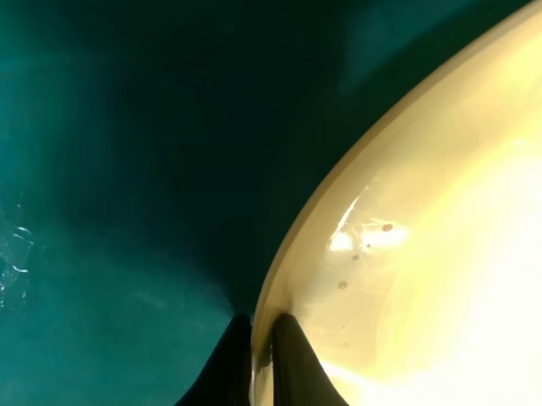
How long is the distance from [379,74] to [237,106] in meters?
0.028

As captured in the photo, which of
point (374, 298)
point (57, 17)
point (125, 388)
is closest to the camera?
point (57, 17)

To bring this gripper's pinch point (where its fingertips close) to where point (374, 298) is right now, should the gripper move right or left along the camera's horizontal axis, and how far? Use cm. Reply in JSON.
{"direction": "right", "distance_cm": 2.9}

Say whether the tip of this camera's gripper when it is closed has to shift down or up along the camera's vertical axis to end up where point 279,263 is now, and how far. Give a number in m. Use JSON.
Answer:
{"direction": "up", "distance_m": 0.020}

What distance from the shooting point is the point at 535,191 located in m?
0.080

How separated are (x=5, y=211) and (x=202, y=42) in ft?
0.204

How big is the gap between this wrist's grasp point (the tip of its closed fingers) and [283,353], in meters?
0.025

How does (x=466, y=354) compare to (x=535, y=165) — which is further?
(x=466, y=354)

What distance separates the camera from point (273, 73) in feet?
0.234

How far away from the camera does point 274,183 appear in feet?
0.261

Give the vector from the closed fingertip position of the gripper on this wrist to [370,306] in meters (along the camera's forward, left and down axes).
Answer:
(-0.004, -0.028, -0.008)

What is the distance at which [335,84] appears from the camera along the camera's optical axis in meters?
0.070

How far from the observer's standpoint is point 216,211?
86 mm

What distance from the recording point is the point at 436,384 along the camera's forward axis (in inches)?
4.08

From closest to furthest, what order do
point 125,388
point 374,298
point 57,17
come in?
point 57,17
point 374,298
point 125,388

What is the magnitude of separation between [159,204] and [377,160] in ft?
0.163

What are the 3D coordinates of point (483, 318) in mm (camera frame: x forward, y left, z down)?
(95, -55, 30)

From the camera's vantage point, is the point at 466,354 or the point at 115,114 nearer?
the point at 115,114

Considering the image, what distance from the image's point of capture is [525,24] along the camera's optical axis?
0.065m

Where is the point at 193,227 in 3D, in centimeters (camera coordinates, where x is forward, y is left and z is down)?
(8.8, 1.9, 0.6)

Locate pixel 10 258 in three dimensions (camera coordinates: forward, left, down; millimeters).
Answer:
(91, 67, 14)

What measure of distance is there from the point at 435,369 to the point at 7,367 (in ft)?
0.413

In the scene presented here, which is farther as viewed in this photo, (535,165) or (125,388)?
(125,388)

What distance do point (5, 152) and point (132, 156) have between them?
2.8 centimetres

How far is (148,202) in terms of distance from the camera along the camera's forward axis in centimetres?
8.5

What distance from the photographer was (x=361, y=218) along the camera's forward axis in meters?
0.080

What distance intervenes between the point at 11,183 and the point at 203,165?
0.146ft
